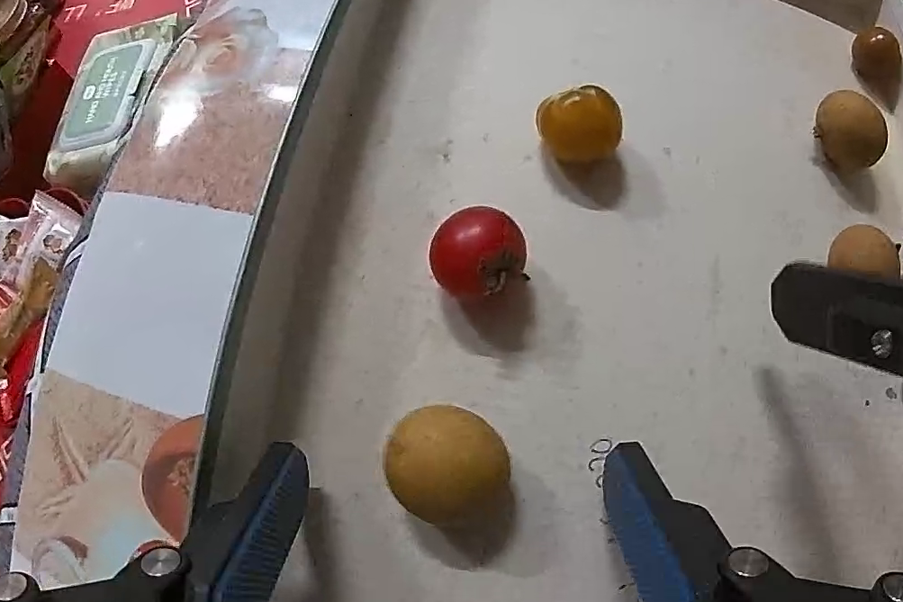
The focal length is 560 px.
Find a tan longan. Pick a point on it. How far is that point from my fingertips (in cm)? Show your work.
Where the fingertips would meet: pixel (453, 451), depth ≈ 13.1 cm
Tan longan: pixel (447, 464), depth ≈ 10.6 cm
Ahead = object depth − fingertip depth = 10.6 − 13.1 = -2.5 cm
Right of the fingertips ≈ -0.1 cm
Down from the fingertips ≈ -0.4 cm
Total distance = √(ahead² + right² + down²) = √((-2.5)² + (-0.1)² + (-0.4)²) = 2.5 cm
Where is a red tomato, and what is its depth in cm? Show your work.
Location: (479, 253)
Edges: (429, 265), (525, 240)
Size in the image = √((525 − 429)² + (265 − 240)²) = 99 px
Real size ≈ 2.3 cm
Distance from the camera = focal length × real size ÷ size in the image = 560 × 2.3 ÷ 99 = 13.0 cm
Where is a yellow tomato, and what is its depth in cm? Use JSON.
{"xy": [578, 122], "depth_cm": 13.4}
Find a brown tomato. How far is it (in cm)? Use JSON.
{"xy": [875, 53], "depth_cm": 15.3}
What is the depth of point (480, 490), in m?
0.108
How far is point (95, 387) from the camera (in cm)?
14.0
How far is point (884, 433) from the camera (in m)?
0.129
